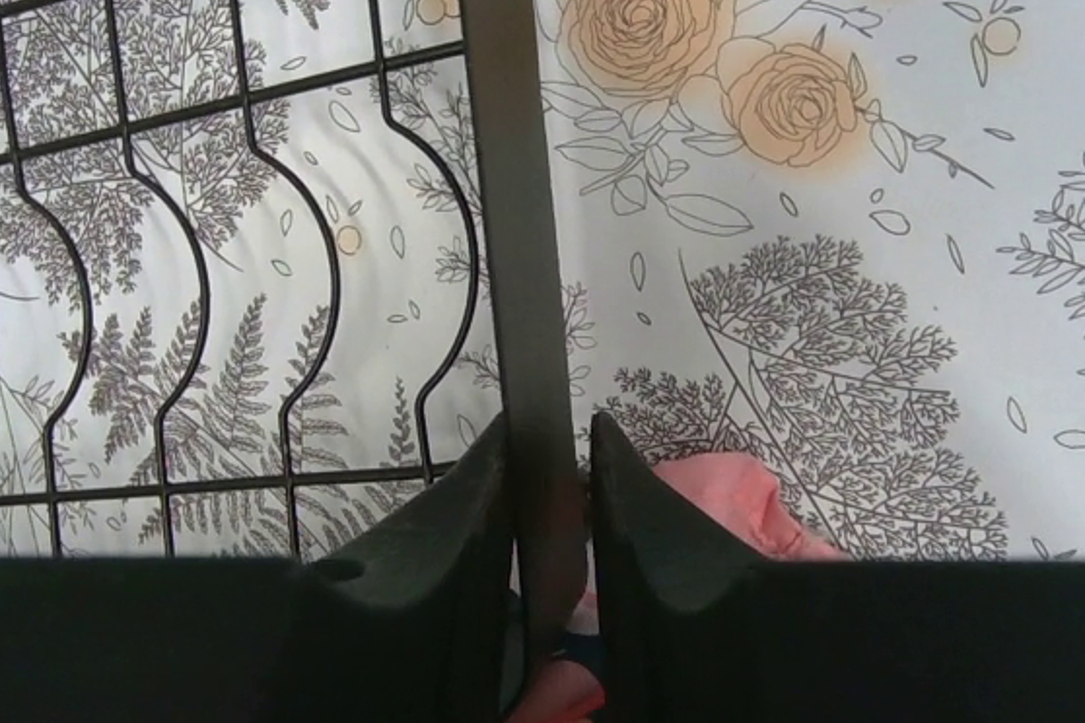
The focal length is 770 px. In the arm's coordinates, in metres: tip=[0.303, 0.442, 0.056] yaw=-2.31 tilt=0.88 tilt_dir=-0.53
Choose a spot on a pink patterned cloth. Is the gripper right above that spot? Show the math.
Pink patterned cloth: pixel (739, 494)
Going straight down, the gripper lands at: (571, 417)
Error right in the picture ≈ 0.035 m
Error up in the picture ≈ -0.018 m
Picture right, in the arm's axes = (cos(yaw), sin(yaw)) = (cos(-2.31), sin(-2.31)) = (-0.674, -0.739)
Picture up, in the arm's axes = (-sin(yaw), cos(yaw)) = (0.739, -0.674)
Move = error right × picture right + error up × picture up = 0.035 × (-0.674, -0.739) + (-0.018) × (0.739, -0.674) = (-0.037, -0.014) m
New position = tip + move = (0.303, 0.442) + (-0.037, -0.014) = (0.266, 0.428) m
Distance to move = √((-0.037)² + (-0.014)²) = 0.040 m
Lined up (within 0.02 m)? 0.040 ≥ 0.02, so no
